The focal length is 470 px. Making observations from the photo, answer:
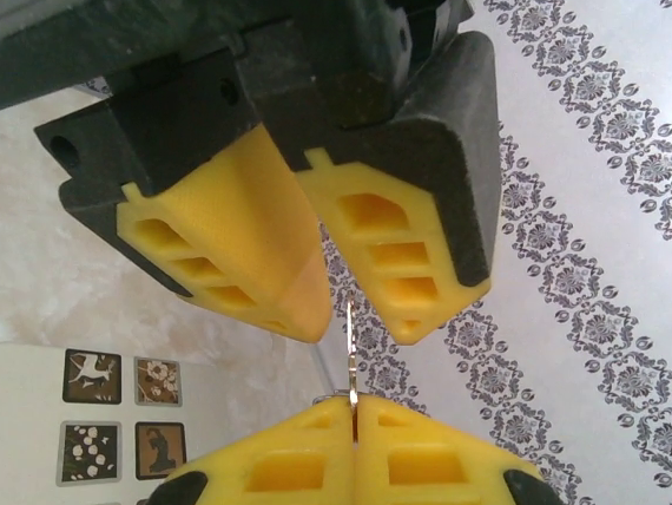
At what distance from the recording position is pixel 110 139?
77 mm

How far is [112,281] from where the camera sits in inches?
18.92

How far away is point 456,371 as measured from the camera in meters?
0.578

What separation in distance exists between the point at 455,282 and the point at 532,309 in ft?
1.657

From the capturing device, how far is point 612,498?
469 mm

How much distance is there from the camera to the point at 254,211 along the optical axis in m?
0.103

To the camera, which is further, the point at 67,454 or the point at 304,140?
the point at 67,454

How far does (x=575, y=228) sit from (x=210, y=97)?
0.520 meters

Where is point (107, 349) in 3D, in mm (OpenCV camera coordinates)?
(-212, 91, 436)

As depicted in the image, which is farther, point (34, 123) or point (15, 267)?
point (34, 123)

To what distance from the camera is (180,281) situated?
106 millimetres

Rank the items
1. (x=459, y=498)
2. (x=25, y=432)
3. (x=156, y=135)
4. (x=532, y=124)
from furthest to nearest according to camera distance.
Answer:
(x=532, y=124) > (x=25, y=432) > (x=156, y=135) > (x=459, y=498)

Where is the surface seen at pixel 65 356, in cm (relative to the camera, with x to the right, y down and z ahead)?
(-18.4, 7.1, 31.9)

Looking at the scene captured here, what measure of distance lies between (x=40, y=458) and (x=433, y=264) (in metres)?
0.300

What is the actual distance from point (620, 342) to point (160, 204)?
1.735 feet

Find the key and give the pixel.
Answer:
(350, 354)

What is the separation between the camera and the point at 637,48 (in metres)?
0.502

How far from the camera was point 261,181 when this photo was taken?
4.16 inches
